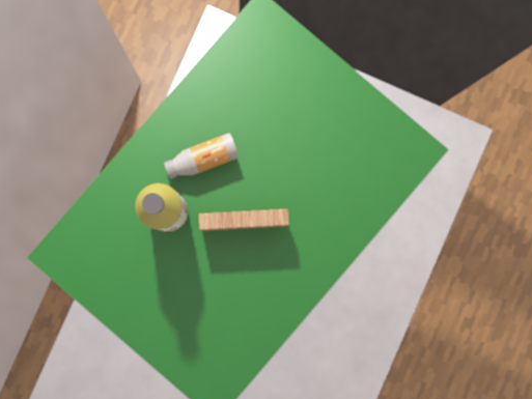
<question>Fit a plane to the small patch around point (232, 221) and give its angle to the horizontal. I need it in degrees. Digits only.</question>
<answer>0</answer>
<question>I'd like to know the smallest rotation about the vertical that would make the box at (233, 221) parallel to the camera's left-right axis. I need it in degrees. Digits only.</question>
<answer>3</answer>
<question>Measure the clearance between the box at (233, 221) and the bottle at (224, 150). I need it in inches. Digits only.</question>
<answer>2.8</answer>
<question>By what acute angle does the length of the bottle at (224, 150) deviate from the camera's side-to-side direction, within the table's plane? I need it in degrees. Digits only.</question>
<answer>21</answer>
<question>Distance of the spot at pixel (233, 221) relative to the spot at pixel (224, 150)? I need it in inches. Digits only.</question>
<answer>4.8</answer>
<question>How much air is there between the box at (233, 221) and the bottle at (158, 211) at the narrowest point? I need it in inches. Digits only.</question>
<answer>0.9</answer>
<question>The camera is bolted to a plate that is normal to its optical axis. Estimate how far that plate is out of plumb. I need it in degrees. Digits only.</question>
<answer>83</answer>
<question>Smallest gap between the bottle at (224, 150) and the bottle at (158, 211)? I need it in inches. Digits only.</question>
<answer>0.8</answer>
